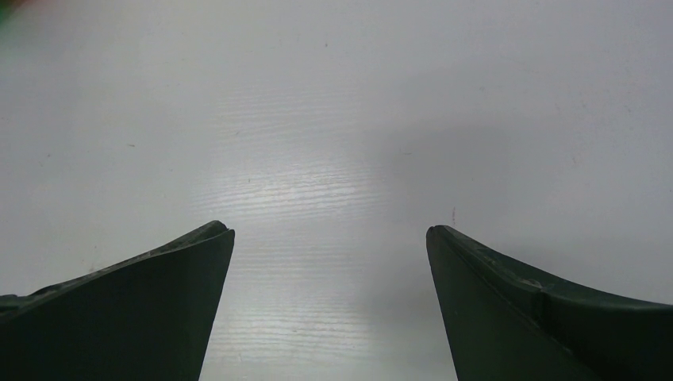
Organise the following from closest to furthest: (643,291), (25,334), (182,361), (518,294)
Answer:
(25,334), (518,294), (182,361), (643,291)

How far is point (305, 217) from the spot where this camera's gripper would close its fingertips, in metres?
0.158

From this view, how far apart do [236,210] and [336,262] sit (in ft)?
0.335

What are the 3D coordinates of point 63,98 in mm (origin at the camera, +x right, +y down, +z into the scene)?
(-278, -93, 348)

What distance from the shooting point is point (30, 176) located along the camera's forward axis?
344 mm

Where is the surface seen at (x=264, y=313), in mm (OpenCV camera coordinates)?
(-61, 110, 301)

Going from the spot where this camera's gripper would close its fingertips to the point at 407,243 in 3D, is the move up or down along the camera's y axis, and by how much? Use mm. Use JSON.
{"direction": "down", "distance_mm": 28}

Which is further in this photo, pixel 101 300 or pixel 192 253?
pixel 192 253

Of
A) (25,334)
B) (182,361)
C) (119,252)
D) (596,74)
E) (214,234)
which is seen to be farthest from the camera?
(119,252)

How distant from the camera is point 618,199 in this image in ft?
0.902

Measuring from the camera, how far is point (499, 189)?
11.31 inches

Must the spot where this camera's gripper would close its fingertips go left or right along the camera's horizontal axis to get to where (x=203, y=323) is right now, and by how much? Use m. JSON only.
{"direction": "left", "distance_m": 0.043}

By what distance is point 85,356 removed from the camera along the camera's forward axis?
0.063 m

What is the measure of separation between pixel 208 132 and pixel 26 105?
0.206 metres

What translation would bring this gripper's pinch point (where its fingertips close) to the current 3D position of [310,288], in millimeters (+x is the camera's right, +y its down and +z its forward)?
(-18, 68, 149)

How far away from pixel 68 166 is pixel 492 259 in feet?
1.301

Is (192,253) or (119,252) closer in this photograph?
(192,253)

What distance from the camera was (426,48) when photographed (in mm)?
308

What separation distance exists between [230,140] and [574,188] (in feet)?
0.991

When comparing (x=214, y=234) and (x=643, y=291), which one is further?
(x=643, y=291)

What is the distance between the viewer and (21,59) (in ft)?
1.180

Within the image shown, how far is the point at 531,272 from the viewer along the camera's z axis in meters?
0.090

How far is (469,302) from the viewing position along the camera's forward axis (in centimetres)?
10.4

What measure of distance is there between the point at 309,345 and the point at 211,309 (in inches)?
7.51

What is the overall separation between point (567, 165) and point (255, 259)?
0.914ft

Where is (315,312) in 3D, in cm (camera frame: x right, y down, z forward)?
(-1.6, 10.7, 29.5)

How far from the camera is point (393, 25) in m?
0.314
